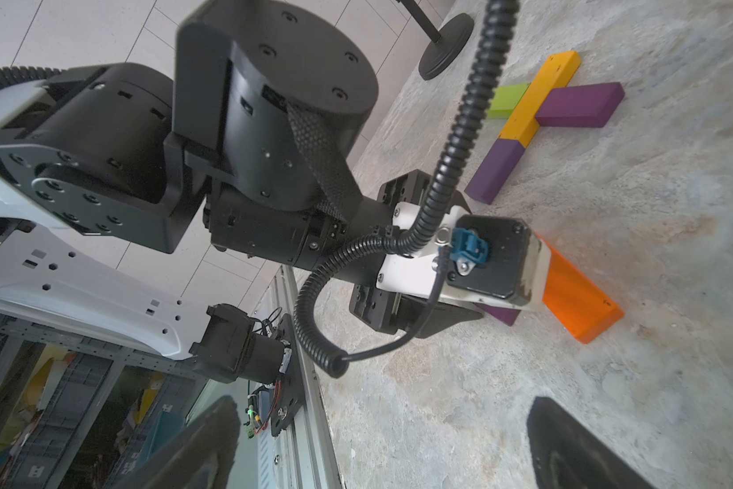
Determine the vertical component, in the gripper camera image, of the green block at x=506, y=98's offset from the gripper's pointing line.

Up 7.0 cm

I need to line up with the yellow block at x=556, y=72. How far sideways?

Right 16.6 cm

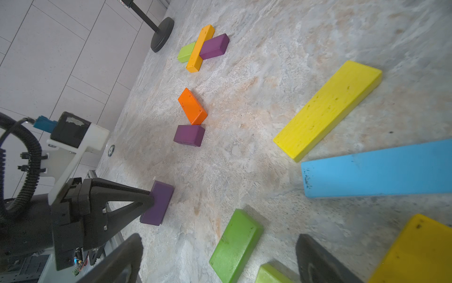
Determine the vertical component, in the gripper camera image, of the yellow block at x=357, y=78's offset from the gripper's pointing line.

Up 7.9 cm

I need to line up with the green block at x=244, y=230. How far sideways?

Right 2.4 cm

